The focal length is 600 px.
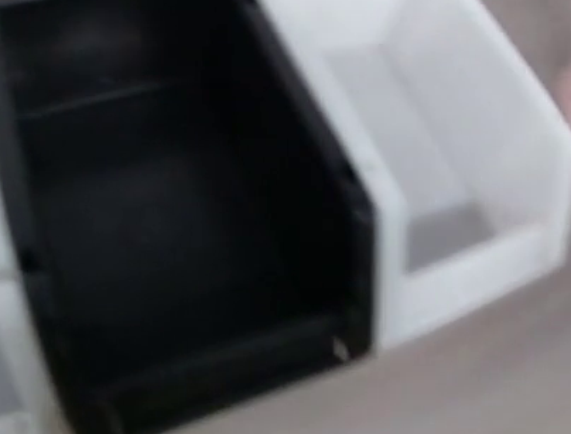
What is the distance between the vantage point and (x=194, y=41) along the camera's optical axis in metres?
0.280

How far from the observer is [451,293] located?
0.244 meters

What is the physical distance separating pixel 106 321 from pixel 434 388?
0.152 metres

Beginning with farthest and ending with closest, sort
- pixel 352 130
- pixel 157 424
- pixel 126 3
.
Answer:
pixel 126 3
pixel 352 130
pixel 157 424

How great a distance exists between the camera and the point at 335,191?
8.39 inches

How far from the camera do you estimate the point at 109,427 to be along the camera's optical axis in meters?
0.186

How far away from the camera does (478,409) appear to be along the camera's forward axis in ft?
0.861

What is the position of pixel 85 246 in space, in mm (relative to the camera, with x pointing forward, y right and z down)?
(250, -88, 13)

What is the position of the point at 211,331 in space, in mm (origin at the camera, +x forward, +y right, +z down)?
(247, -31, 48)

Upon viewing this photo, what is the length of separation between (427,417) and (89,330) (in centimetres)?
15.5

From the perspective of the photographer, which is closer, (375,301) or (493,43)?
(375,301)

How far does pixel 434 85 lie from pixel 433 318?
14.3cm

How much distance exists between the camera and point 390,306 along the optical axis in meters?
0.226

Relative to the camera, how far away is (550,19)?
0.436 metres

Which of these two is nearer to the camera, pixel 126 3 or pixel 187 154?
pixel 126 3

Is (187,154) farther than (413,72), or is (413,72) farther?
(413,72)

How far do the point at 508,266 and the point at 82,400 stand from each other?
0.628ft

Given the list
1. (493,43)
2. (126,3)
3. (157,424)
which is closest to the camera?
(157,424)

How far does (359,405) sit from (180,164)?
140 mm

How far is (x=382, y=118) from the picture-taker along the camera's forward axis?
0.329 metres

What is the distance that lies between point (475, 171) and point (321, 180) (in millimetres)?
130

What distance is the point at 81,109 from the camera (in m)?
0.281

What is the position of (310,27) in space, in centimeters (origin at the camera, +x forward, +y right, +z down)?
(31.4, 1.5, -10.4)
